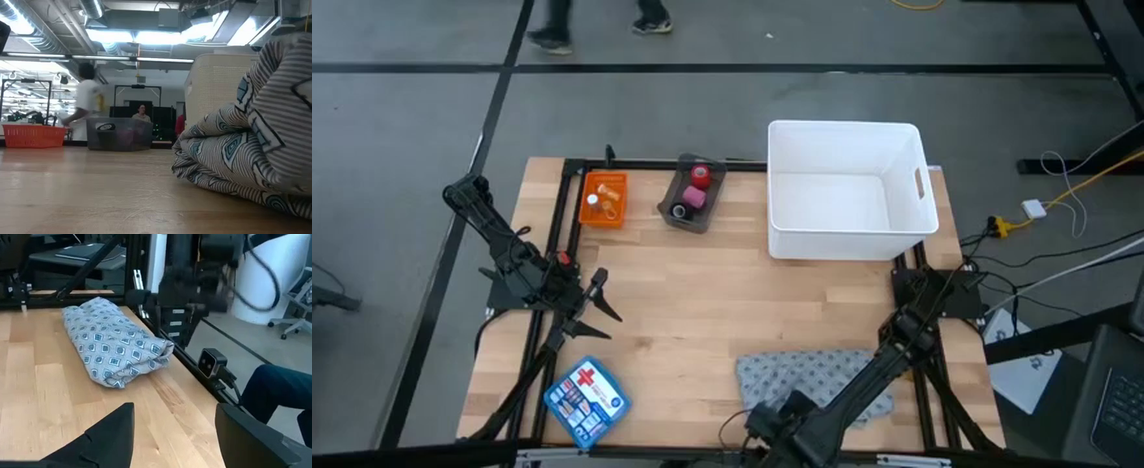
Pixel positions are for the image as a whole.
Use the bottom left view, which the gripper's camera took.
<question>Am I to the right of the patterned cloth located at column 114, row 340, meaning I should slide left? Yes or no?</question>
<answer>Yes.</answer>
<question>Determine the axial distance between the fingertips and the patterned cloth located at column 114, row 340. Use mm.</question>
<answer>Something like 355 mm.</answer>
